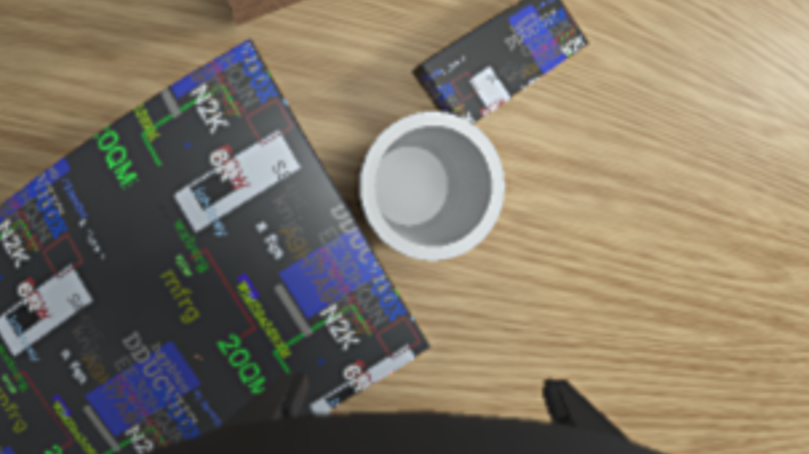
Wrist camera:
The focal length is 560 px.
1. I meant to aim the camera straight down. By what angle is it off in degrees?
12°.
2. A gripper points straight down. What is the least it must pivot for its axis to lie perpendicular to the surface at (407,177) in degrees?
0°.
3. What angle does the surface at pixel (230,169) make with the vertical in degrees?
90°.
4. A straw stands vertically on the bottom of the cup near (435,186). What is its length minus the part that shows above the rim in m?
0.038 m.
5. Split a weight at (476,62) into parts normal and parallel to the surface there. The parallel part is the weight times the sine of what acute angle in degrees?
0°.
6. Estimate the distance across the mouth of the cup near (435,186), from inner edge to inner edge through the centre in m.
0.039 m.
